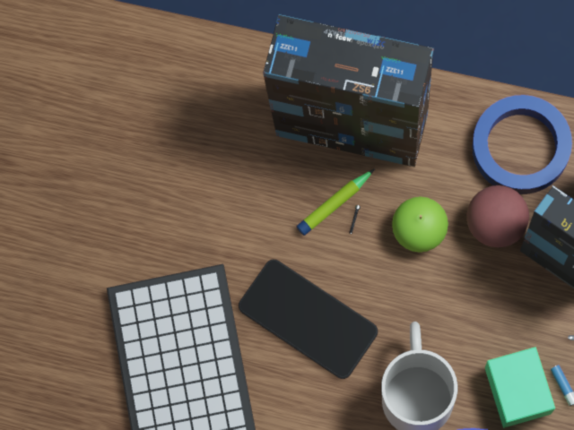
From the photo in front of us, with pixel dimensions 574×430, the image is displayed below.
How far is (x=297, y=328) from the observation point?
178.9cm

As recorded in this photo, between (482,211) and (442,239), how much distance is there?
2.19 inches

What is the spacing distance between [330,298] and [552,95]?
1.107 ft

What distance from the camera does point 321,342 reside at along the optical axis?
1.784 m

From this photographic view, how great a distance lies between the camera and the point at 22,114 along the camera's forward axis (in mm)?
1875

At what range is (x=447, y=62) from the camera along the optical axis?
259.5cm

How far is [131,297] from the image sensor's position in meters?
1.799

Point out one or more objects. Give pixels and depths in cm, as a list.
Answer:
- block (519,387): 171.9 cm

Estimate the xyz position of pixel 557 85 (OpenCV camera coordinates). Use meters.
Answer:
(0.419, -0.201, 2.575)

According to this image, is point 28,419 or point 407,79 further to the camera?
point 28,419

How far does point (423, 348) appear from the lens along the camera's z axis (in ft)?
5.856

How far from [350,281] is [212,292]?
0.494ft

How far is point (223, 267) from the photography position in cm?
180.6

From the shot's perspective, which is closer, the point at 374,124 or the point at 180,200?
the point at 374,124

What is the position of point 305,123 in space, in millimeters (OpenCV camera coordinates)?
(20, -98, 1774)

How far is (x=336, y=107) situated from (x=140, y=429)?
15.90 inches

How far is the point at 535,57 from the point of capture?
2588 millimetres
